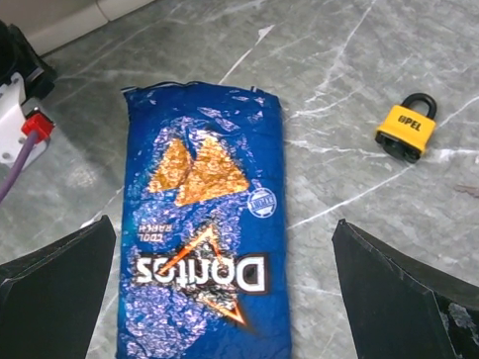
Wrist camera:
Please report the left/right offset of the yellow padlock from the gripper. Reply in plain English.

Should be 0.17 m right.

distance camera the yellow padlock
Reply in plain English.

It's 0.37 m away.

